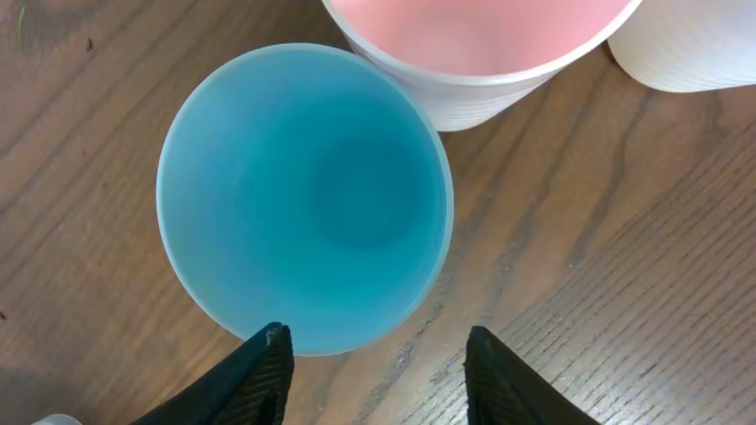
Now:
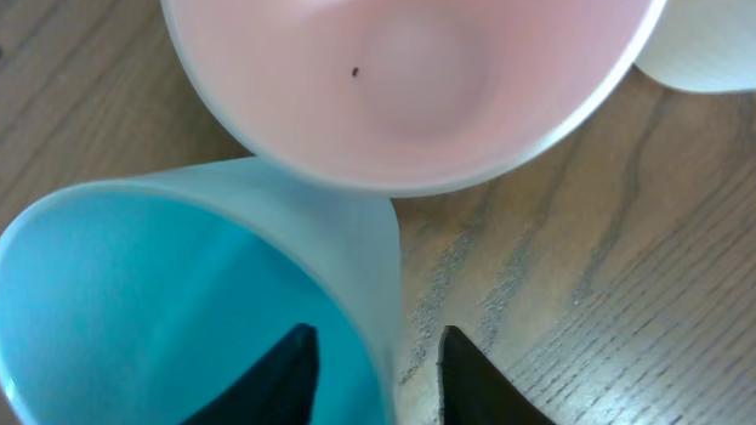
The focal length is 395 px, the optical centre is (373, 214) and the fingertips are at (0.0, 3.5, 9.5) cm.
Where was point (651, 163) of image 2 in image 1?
[634, 150]
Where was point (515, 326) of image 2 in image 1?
[518, 284]
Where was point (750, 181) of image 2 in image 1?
[716, 166]
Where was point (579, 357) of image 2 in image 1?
[571, 312]
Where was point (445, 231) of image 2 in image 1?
[463, 203]
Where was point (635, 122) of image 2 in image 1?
[622, 115]
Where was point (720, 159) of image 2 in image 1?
[691, 148]
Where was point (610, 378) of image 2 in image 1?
[598, 330]
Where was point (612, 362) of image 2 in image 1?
[599, 317]
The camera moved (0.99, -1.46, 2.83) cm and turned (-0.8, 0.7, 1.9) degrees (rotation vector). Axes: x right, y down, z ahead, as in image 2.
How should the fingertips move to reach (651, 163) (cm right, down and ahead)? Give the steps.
Match in image 1: (634, 150)
Lens distortion: small
Without the rotation = (634, 150) rotated by (0.8, -0.7, -1.9) degrees = (625, 136)
Disparity in y = 136 - 163 = -27 px
Pixels from centre = 136 - 214 = -78 px
Depth = (focal length * move down - pixels from centre * move ahead) / disparity = (395 * (-1.46) - (-78) * 2.83) / (-27) = (-576.7 - (-220.74)) / (-27) = -355.96 / (-27) = 13.2 cm
Right of the camera = (x - centre x) * depth / focal length = (651 - 373) * 13.2 / 395 = 9.3 cm
Down from the camera = (y - centre y) * depth / focal length = (163 - 214) * 13.2 / 395 = -1.7 cm
Offset = (right, down, depth) - fingertips = (9.3, -1.7, 13.2) - (0.0, 3.5, 9.5) = (9.3, -5.2, 3.7) cm
Between the fingers? no
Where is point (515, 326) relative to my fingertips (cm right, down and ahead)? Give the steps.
Match in image 1: (518, 284)
Lens distortion: small
Without the rotation = (518, 284) rotated by (0.8, -0.7, -1.9) degrees = (514, 273)
Disparity in y = 273 - 326 = -53 px
Pixels from centre = 273 - 214 = 59 px
Depth = (focal length * move down - pixels from centre * move ahead) / disparity = (395 * (-1.46) - 59 * 2.83) / (-53) = (-576.7 - 166.97) / (-53) = -743.67 / (-53) = 14.0 cm
Right of the camera = (x - centre x) * depth / focal length = (515 - 373) * 14.0 / 395 = 5.0 cm
Down from the camera = (y - centre y) * depth / focal length = (326 - 214) * 14.0 / 395 = 4.0 cm
Offset = (right, down, depth) - fingertips = (5.0, 4.0, 14.0) - (0.0, 3.5, 9.5) = (5.0, 0.5, 4.5) cm
Between the fingers? no
